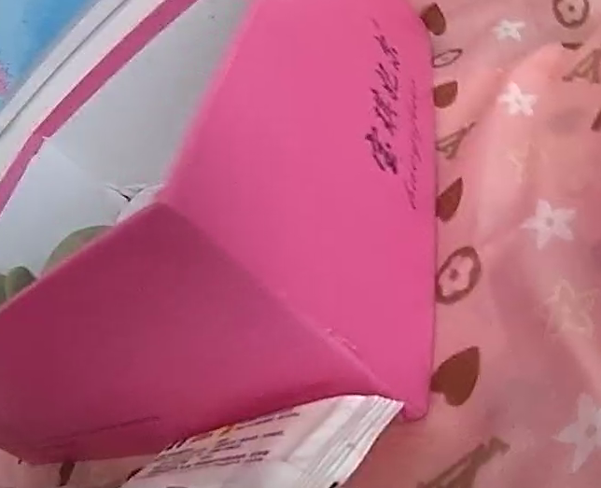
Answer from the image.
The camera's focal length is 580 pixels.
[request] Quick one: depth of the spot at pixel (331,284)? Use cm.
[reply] about 14.6 cm
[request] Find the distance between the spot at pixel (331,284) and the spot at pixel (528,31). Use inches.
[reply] about 8.3 in
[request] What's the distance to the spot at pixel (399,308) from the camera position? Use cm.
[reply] about 17.2 cm
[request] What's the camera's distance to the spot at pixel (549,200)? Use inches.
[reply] about 7.4 in
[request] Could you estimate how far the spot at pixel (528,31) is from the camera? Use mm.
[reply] about 272 mm
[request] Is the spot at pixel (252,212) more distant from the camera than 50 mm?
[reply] yes
